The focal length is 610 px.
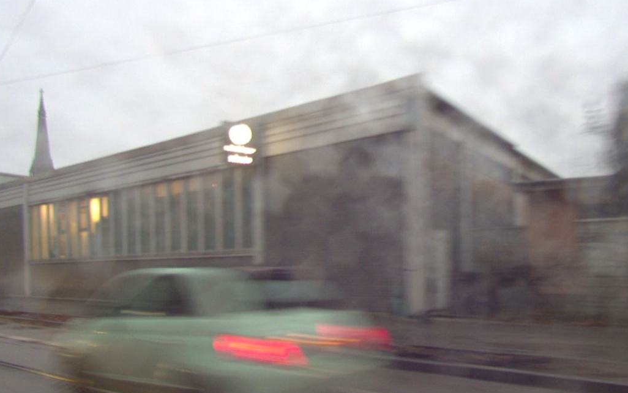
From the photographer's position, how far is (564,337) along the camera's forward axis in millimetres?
11439

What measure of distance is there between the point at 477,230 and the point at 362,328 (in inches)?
599

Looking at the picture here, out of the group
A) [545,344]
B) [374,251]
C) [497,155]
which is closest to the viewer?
[545,344]

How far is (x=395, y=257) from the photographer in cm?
1543

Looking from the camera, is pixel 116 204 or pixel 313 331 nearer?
pixel 313 331

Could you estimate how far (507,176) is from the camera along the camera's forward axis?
22.3 m

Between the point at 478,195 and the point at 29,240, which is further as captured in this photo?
the point at 29,240

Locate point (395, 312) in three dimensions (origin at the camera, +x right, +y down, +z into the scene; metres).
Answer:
(0.66, 0.91, 4.87)

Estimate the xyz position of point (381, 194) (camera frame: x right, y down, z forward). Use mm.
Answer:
(1770, -35, 15864)

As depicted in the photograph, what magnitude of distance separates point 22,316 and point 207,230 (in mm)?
7129

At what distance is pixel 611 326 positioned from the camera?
11.6 m

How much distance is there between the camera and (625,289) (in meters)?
11.8

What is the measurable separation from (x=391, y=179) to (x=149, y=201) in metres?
11.5

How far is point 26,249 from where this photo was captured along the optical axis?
103 feet

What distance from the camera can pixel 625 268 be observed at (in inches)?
462

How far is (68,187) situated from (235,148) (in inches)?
526

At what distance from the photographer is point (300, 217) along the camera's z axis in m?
18.0

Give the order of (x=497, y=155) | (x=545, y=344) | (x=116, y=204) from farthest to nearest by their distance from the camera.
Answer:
(x=116, y=204) > (x=497, y=155) > (x=545, y=344)

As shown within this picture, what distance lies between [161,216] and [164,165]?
1.88 metres

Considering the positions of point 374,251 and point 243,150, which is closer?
point 374,251

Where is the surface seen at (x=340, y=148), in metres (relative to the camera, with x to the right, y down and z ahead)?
(0.75, -1.27, 17.01)

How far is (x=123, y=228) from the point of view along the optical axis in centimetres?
2495

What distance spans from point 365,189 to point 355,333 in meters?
12.0
